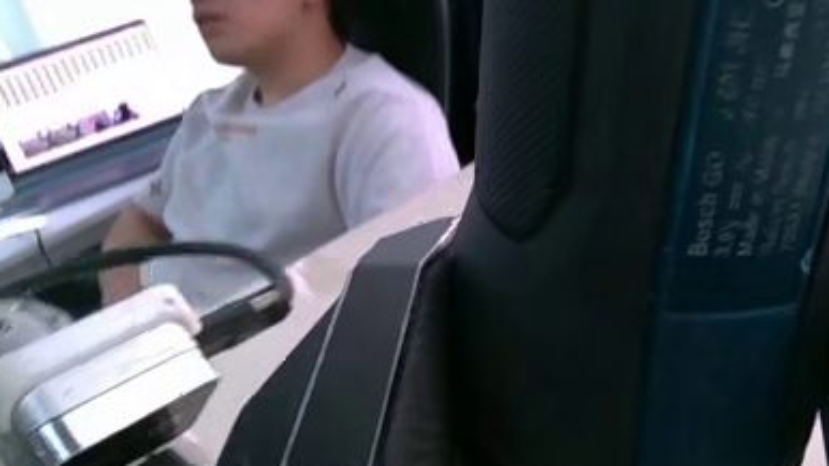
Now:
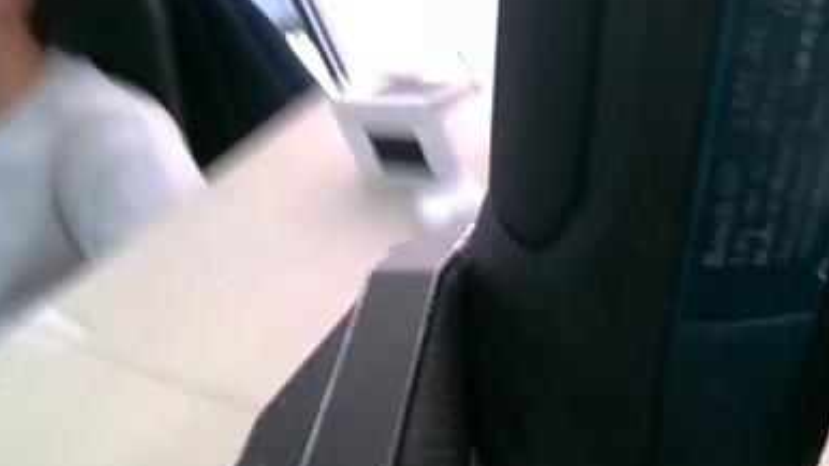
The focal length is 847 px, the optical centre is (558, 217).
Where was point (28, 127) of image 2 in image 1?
[317, 101]
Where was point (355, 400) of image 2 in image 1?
on the gripper
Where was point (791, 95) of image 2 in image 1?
on the gripper
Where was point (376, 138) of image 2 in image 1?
hidden
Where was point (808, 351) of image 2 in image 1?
on the gripper
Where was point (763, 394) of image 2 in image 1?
on the gripper
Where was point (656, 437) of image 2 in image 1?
on the gripper
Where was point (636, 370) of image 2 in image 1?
on the gripper
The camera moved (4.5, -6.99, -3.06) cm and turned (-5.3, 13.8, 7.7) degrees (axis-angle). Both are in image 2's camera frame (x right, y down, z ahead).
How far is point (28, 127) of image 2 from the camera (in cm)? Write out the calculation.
Match in image 1: (317, 101)
Lens distortion: small
With the camera's turn undone = (317, 101) rotated by (5.3, -13.8, -7.7) degrees = (48, 55)
Parallax in y = 55 - 127 = -72 px
Pixels from centre = 55 - 217 = -162 px
Depth = (focal length × move down - pixels from centre × move ahead) / parallax = (847 × (-6.99) - (-162) × (-3.06)) / (-72) = (-5920.53 - 495.72) / (-72) = -6416.25 / (-72) = 89.1 cm
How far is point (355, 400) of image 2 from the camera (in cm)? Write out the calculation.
Match in image 1: it moves with the camera, so can't triangulate
Depth by eye ≈ 6.3 cm
